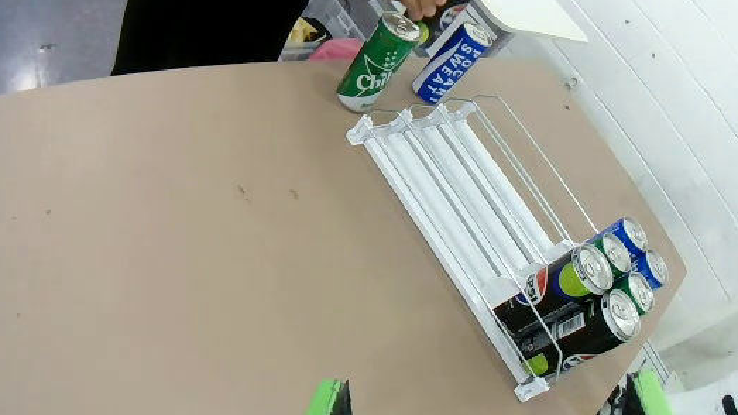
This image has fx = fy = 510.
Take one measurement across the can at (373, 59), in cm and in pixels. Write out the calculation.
Real size ~ 4.5 cm
Edge pixels: (360, 51), (392, 72)
Size in the image = sqrt((392 - 360)**2 + (72 - 51)**2) = 38 px
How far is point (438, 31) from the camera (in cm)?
65.5
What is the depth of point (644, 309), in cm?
52.4
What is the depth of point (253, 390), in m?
0.39
